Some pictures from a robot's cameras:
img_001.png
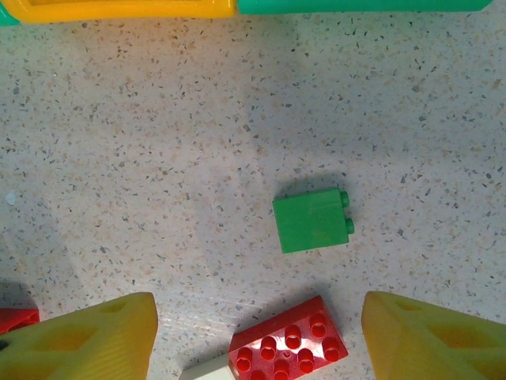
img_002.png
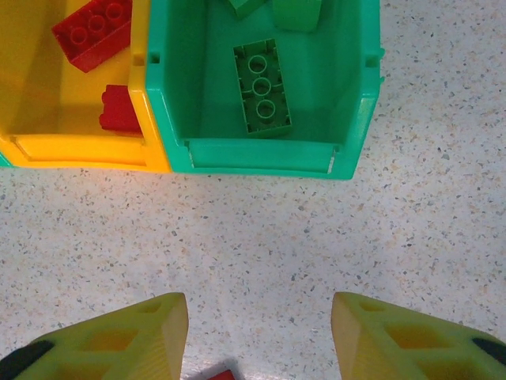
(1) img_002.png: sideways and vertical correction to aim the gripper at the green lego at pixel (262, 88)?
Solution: Right: 0.3 cm; up: 4.2 cm
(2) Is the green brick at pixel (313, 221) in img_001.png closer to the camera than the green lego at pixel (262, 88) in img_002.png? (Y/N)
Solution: Y
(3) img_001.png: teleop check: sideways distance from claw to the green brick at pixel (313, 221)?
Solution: Right: 3.2 cm
